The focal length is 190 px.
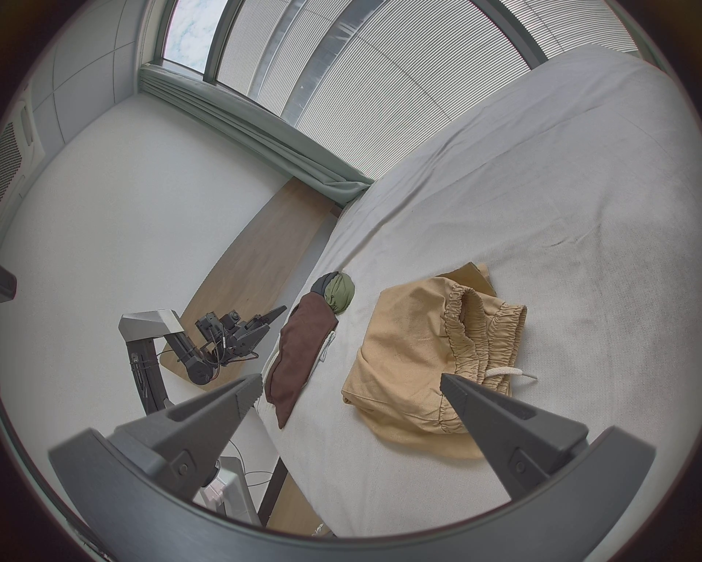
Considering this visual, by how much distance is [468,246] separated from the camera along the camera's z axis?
0.29 m

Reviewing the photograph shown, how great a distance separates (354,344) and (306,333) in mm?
197

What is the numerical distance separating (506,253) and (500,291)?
60mm

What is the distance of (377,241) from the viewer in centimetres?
59.9

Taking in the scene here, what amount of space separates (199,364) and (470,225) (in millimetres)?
618

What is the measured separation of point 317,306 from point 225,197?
102.0 cm

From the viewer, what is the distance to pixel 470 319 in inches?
7.38

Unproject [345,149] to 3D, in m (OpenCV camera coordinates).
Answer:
(-0.032, -0.891, 1.117)

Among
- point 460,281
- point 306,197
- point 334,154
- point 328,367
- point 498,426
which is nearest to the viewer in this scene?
point 498,426

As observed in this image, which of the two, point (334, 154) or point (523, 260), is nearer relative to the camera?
point (523, 260)

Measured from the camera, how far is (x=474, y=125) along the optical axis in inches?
19.29

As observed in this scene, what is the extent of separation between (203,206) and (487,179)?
136.2 centimetres

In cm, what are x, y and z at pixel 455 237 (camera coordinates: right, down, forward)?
(19.9, -8.4, 32.4)

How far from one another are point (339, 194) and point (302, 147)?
417 millimetres

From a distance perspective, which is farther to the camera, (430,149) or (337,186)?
(337,186)

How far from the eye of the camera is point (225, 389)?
65 millimetres

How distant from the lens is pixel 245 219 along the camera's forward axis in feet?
3.51

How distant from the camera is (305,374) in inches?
18.77

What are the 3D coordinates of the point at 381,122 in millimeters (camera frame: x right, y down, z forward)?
(186, -953, 918)

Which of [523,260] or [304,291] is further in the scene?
[304,291]

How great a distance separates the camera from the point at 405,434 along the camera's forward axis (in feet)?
0.58

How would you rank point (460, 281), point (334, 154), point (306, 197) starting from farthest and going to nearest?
point (306, 197)
point (334, 154)
point (460, 281)

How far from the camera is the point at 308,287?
3.102 ft
